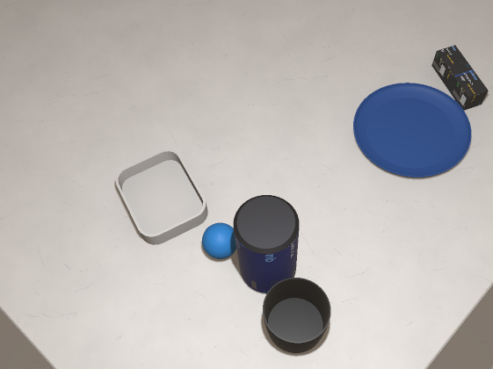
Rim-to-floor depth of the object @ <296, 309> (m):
0.052
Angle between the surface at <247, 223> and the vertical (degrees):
90
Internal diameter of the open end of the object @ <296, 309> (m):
0.067
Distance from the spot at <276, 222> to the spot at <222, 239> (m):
0.103
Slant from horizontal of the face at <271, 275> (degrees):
90
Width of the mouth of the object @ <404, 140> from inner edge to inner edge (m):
0.144
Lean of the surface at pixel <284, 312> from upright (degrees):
90
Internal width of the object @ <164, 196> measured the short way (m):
0.083
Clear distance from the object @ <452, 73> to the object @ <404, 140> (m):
0.005
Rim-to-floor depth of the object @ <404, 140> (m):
0.009
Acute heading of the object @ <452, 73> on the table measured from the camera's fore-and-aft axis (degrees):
15
